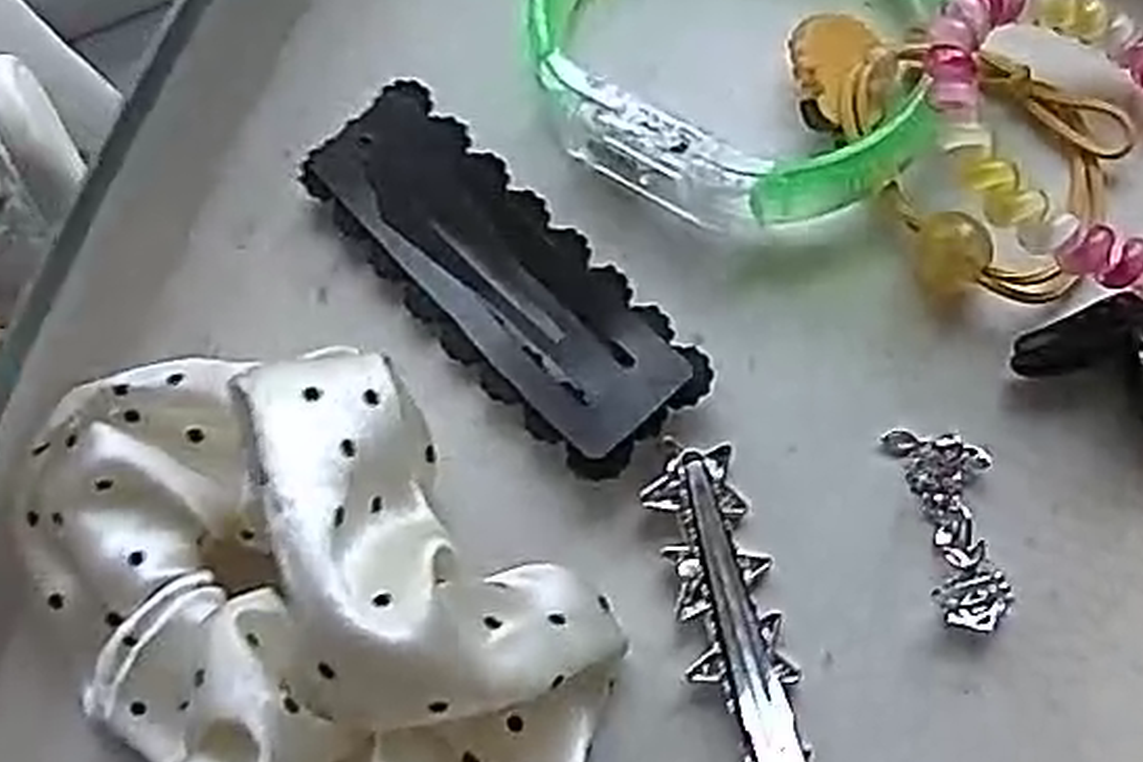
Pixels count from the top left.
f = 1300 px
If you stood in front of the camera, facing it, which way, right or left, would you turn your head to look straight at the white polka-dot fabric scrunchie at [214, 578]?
Right
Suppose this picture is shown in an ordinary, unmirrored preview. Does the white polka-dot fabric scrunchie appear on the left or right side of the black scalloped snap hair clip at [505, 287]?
Left
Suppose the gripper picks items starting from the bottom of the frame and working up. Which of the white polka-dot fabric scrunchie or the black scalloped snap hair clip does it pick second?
The black scalloped snap hair clip
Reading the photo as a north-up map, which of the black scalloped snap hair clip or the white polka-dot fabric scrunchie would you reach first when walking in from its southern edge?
The white polka-dot fabric scrunchie
